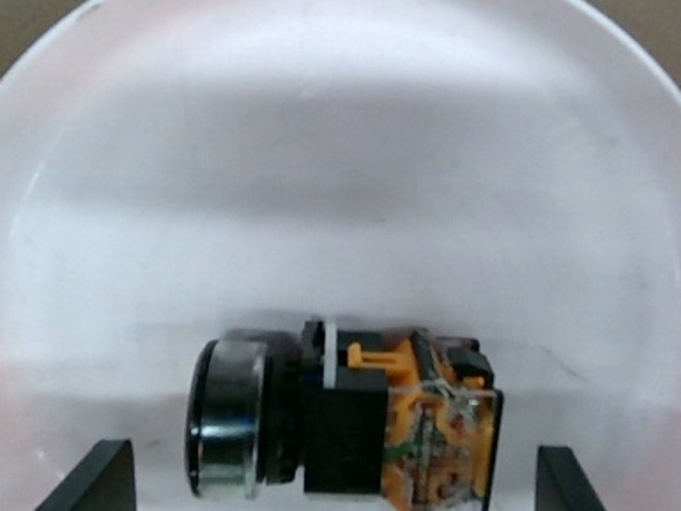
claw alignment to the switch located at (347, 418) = 0.002 m to the right, 0.018 m up.
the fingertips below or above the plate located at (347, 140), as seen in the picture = Below.
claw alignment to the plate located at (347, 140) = 0.002 m to the right, 0.077 m up.
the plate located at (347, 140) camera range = 0.157 m.
